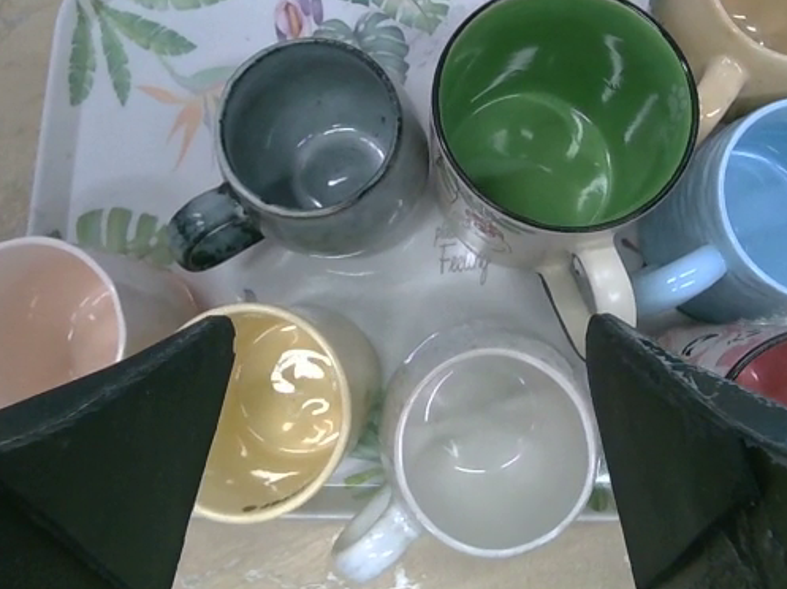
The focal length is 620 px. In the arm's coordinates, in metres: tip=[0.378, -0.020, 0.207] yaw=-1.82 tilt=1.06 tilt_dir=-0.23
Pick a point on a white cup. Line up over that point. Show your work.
White cup: pixel (488, 421)
Spot straight below the gripper: (427, 346)
Offset right in the picture ≈ 0.029 m
Offset up in the picture ≈ -0.036 m
Picture right, in the arm's axes = (cos(yaw), sin(yaw)) = (cos(-1.82), sin(-1.82)) = (-0.247, -0.969)
Picture up, in the arm's axes = (-sin(yaw), cos(yaw)) = (0.969, -0.247)
Move = offset right * picture right + offset up * picture up = 0.029 * (-0.247, -0.969) + (-0.036) * (0.969, -0.247) = (-0.042, -0.019) m
New position = tip + move = (0.378, -0.020) + (-0.042, -0.019) = (0.336, -0.039) m
Distance to move = sqrt((-0.042)^2 + (-0.019)^2) = 0.046 m
Lined up to begin with (within 0.02 m)? 0.046 >= 0.02, so no
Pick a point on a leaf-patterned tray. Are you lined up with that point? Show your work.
Leaf-patterned tray: pixel (154, 30)
Spot straight below the gripper: (427, 346)
Offset right in the picture ≈ -0.166 m
Offset up in the picture ≈ 0.186 m
Picture right, in the arm's axes = (cos(yaw), sin(yaw)) = (cos(-1.82), sin(-1.82)) = (-0.247, -0.969)
Picture up, in the arm's axes = (-sin(yaw), cos(yaw)) = (0.969, -0.247)
Move = offset right * picture right + offset up * picture up = -0.166 * (-0.247, -0.969) + 0.186 * (0.969, -0.247) = (0.221, 0.115) m
New position = tip + move = (0.378, -0.020) + (0.221, 0.115) = (0.599, 0.095) m
Distance to move = sqrt(0.221^2 + 0.115^2) = 0.249 m
Lined up (within 0.02 m)? 0.249 >= 0.02, so no
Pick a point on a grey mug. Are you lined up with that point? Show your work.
Grey mug: pixel (319, 141)
Spot straight below the gripper: (427, 346)
Offset right in the picture ≈ -0.061 m
Offset up in the picture ≈ 0.111 m
Picture right, in the arm's axes = (cos(yaw), sin(yaw)) = (cos(-1.82), sin(-1.82)) = (-0.247, -0.969)
Picture up, in the arm's axes = (-sin(yaw), cos(yaw)) = (0.969, -0.247)
Move = offset right * picture right + offset up * picture up = -0.061 * (-0.247, -0.969) + 0.111 * (0.969, -0.247) = (0.123, 0.032) m
New position = tip + move = (0.378, -0.020) + (0.123, 0.032) = (0.501, 0.012) m
Distance to move = sqrt(0.123^2 + 0.032^2) = 0.127 m
Lined up (within 0.02 m)? 0.127 >= 0.02, so no
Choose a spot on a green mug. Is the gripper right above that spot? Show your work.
Green mug: pixel (566, 97)
Spot straight below the gripper: (427, 346)
Offset right in the picture ≈ 0.070 m
Offset up in the picture ≈ 0.127 m
Picture right, in the arm's axes = (cos(yaw), sin(yaw)) = (cos(-1.82), sin(-1.82)) = (-0.247, -0.969)
Picture up, in the arm's axes = (-sin(yaw), cos(yaw)) = (0.969, -0.247)
Move = offset right * picture right + offset up * picture up = 0.070 * (-0.247, -0.969) + 0.127 * (0.969, -0.247) = (0.106, -0.099) m
New position = tip + move = (0.378, -0.020) + (0.106, -0.099) = (0.484, -0.119) m
Distance to move = sqrt(0.106^2 + (-0.099)^2) = 0.145 m
Lined up (within 0.02 m)? 0.145 >= 0.02, so no
